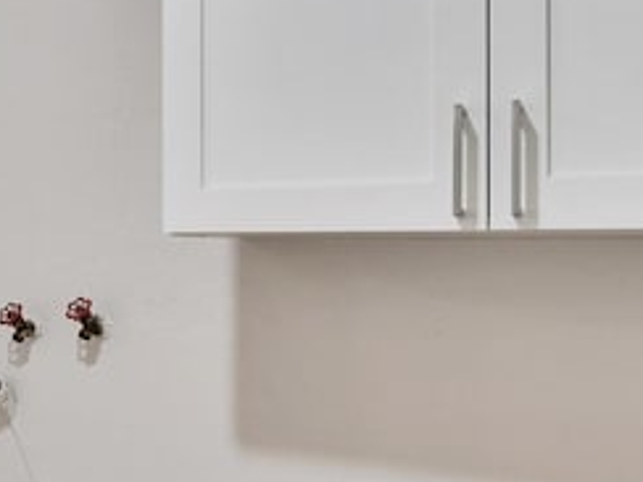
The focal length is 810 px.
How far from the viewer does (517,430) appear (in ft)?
4.47

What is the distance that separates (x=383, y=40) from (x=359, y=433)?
2.24ft

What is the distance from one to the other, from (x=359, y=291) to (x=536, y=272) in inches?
11.2

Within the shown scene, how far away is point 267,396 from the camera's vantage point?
1.50 meters

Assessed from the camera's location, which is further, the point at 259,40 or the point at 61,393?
the point at 61,393

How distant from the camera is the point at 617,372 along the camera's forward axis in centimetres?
132

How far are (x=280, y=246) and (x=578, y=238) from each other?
49cm

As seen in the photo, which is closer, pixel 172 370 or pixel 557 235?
pixel 557 235

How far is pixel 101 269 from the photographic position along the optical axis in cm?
160

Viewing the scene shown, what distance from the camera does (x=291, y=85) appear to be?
1171 mm

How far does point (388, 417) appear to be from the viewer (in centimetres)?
143

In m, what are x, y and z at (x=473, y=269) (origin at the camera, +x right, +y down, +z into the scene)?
(0.24, 0.05, 1.39)

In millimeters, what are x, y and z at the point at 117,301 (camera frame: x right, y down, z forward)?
(-415, 123, 1590)

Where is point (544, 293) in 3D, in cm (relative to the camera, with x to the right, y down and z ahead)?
(34, 8, 136)

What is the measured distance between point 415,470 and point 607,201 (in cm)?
60

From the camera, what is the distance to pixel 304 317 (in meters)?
1.48

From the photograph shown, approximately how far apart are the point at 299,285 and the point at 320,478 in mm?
346

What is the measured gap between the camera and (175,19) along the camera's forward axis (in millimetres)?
1229

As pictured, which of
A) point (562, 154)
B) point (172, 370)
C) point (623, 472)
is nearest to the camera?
point (562, 154)

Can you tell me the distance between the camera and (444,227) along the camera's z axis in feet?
3.58

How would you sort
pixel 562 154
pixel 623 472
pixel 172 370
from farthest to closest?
1. pixel 172 370
2. pixel 623 472
3. pixel 562 154

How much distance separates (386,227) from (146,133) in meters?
0.66
